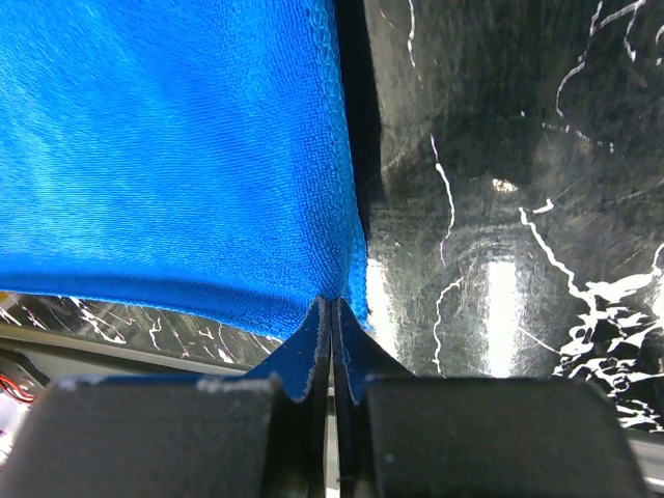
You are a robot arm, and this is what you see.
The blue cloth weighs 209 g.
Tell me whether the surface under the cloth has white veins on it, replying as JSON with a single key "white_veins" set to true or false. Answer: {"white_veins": true}
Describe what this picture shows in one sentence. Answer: A dark gripper is at the corner of a blue cloth lying on a shiny black surface with white marble-like veins.
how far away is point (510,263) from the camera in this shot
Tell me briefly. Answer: Point (510,263) sits 0.151 metres from the camera.
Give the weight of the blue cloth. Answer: 209 g
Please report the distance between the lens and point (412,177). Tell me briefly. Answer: The camera sees point (412,177) at a depth of 0.142 metres.
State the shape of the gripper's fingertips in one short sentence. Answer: The fingertips taper to a narrow point.
